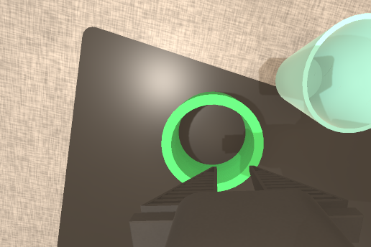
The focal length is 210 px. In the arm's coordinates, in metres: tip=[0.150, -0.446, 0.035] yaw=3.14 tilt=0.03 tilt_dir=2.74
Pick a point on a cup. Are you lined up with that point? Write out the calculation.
Cup: pixel (351, 73)
Where the gripper would land: (223, 132)
Offset right in the image ≈ 0.110 m
Offset up in the image ≈ 0.059 m
Image right, in the arm's axes = (cos(yaw), sin(yaw)) = (cos(3.14), sin(3.14)) = (-1.000, 0.002)
Image up, in the arm's axes = (-sin(yaw), cos(yaw)) = (-0.002, -1.000)
Move = offset right * image right + offset up * image up = 0.110 * (-1.000, 0.002) + 0.059 * (-0.002, -1.000) = (-0.110, -0.059) m
New position = tip + move = (0.150, -0.446) + (-0.110, -0.059) = (0.040, -0.505) m
Length of the move = sqrt((-0.110)^2 + (-0.059)^2) = 0.125 m
Lined up (within 0.02 m)? 0.125 >= 0.02, so no
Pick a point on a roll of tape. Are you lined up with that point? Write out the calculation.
Roll of tape: pixel (226, 169)
Where the gripper would land: (223, 132)
Offset right in the image ≈ 0.001 m
Offset up in the image ≈ -0.036 m
Image right, in the arm's axes = (cos(yaw), sin(yaw)) = (cos(3.14), sin(3.14)) = (-1.000, 0.002)
Image up, in the arm's axes = (-sin(yaw), cos(yaw)) = (-0.002, -1.000)
Move = offset right * image right + offset up * image up = 0.001 * (-1.000, 0.002) + (-0.036) * (-0.002, -1.000) = (-0.001, 0.036) m
New position = tip + move = (0.150, -0.446) + (-0.001, 0.036) = (0.149, -0.410) m
Length of the move = sqrt((-0.001)^2 + 0.036^2) = 0.036 m
Lined up (within 0.02 m)? 0.036 >= 0.02, so no
